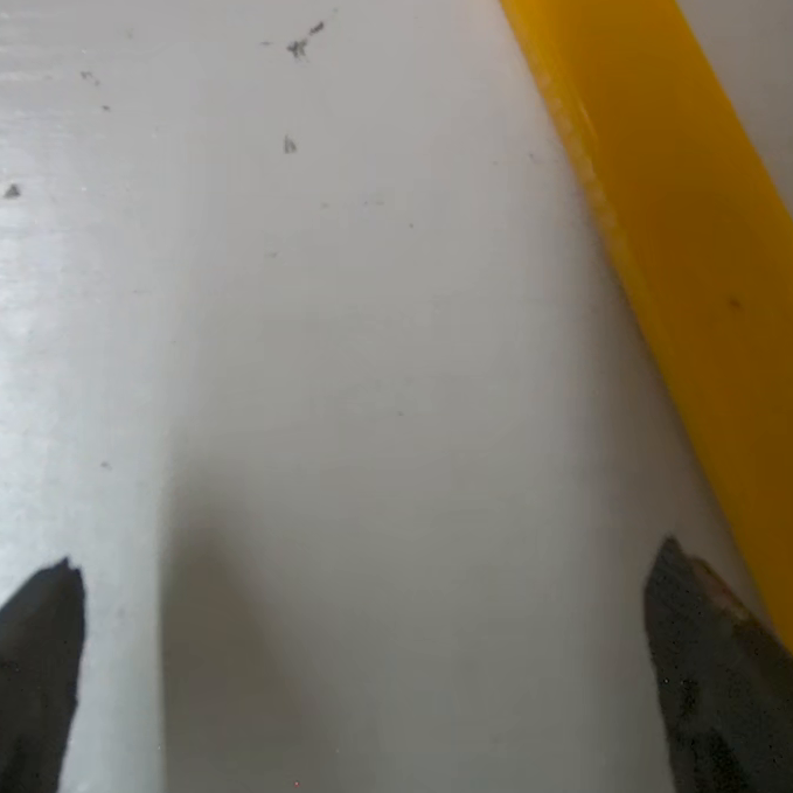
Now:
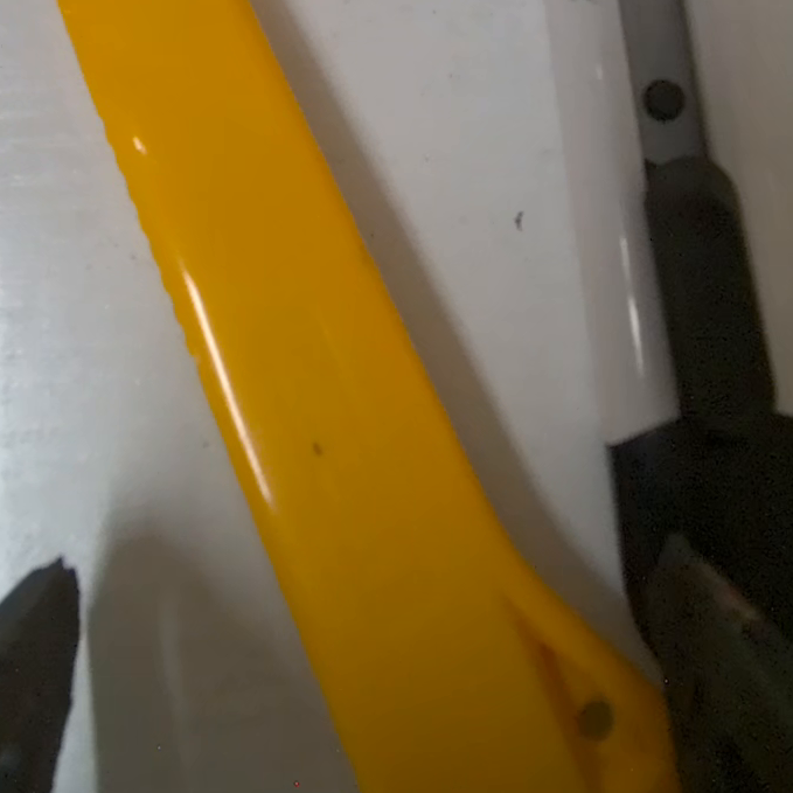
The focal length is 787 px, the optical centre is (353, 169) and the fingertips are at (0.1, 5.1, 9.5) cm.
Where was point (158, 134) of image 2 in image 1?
[571, 58]
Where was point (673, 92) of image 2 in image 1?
out of view
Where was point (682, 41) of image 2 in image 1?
out of view
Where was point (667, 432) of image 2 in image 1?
out of view
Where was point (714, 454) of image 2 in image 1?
out of view
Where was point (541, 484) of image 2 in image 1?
out of view
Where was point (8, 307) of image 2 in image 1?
[431, 192]
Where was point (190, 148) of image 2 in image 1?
[611, 63]
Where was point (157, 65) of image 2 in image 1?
out of view
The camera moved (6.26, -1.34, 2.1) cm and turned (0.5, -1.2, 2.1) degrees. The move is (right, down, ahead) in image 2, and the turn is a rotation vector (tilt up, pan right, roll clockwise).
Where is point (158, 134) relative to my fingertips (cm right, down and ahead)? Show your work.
Same point in image 1: (571, 58)
Lens distortion: small
Without the rotation = (571, 58) rotated by (-0.5, 1.2, -2.1) degrees = (584, 56)
Shift in x = 584 - 158 = 426 px
Pixels from centre = 584 - 353 = 231 px
Depth = (focal length × move right - pixels from centre × move ahead) / shift = (787 × 6.26 - 231 × 2.1) / 426 = (4926.62 - 485.1) / 426 = 4441.52 / 426 = 10.4 cm
Right of the camera = (x - centre x) × depth / focal length = (158 - 353) × 10.4 / 787 = -2.6 cm
Down from the camera = (y - centre y) × depth / focal length = (134 - 169) × 10.4 / 787 = -0.5 cm
From the fingertips = (right, down, depth) - fingertips = (-2.6, -0.5, 10.4) - (0.1, 5.1, 9.5) = (-2.7, -5.6, 0.9) cm
Between the fingers? no
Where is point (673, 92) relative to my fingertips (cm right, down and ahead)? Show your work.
Same point in image 1: out of view, so can't triangulate
Estimated depth ≈ 10.8 cm
Right of the camera = (x - centre x) × depth / focal length = (673 - 353) × 10.8 / 787 = 4.4 cm
Down from the camera = (y - centre y) × depth / focal length = (92 - 169) × 10.8 / 787 = -1.1 cm
From the fingertips = (right, down, depth) - fingertips = (4.4, -1.1, 10.8) - (0.1, 5.1, 9.5) = (4.3, -6.2, 1.3) cm
Between the fingers? no
